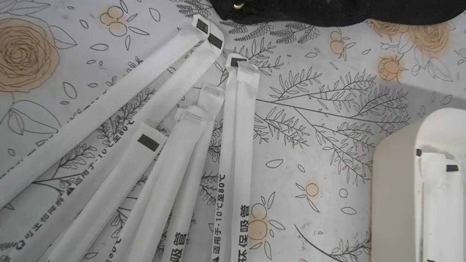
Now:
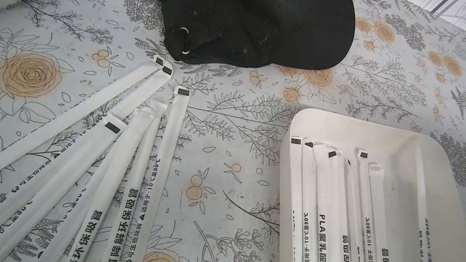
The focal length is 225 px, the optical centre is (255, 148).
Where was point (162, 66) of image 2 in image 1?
[207, 33]
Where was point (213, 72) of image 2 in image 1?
[277, 37]
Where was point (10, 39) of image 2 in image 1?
out of view
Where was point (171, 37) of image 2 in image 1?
out of view
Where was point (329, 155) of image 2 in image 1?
[446, 169]
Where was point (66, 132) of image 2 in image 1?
[76, 147]
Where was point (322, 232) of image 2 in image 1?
out of view
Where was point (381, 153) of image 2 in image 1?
out of view
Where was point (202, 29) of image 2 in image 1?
out of view
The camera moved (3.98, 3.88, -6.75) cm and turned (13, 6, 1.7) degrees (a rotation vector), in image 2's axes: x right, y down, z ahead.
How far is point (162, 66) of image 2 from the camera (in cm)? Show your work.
Match in image 1: (207, 33)
Lens distortion: small, but non-square pixels can throw off triangulation
Depth by eye ≈ 21.2 cm
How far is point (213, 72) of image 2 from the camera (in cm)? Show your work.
Match in image 1: (277, 37)
Lens distortion: small, but non-square pixels can throw off triangulation
Depth by eye ≈ 23.0 cm
